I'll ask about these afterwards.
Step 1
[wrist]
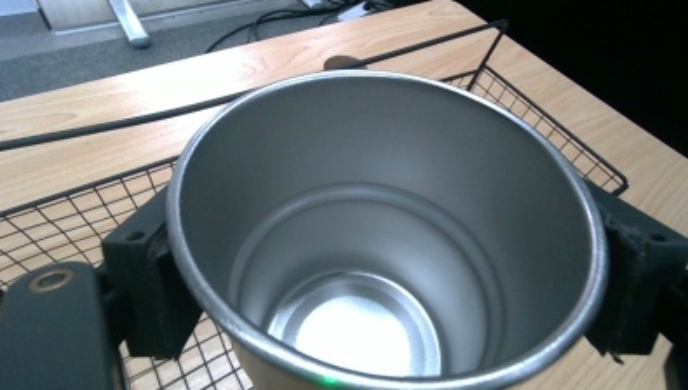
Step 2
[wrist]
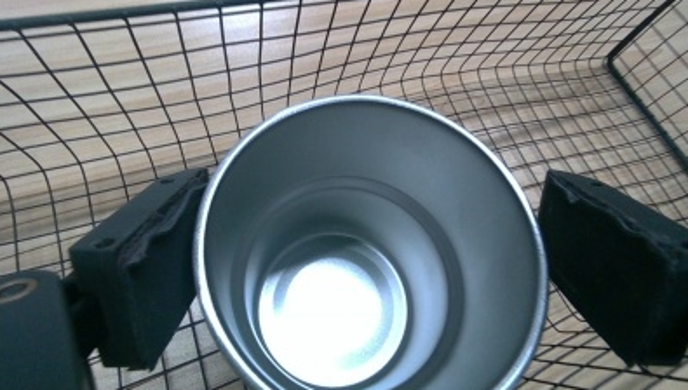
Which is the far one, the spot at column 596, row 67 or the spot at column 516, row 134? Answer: The spot at column 596, row 67.
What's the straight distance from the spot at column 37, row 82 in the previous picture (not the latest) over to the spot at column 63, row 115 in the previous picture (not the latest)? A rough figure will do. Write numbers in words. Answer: One hundred twenty-six centimetres.
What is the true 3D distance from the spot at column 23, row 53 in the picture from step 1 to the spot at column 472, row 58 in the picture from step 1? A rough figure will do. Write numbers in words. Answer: One hundred fifty-nine centimetres.
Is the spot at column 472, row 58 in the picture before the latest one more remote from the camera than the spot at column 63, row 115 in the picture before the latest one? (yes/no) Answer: Yes.
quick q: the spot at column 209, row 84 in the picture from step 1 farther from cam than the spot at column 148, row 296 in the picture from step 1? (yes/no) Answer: Yes.
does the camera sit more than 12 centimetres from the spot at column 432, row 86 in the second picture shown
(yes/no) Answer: Yes.
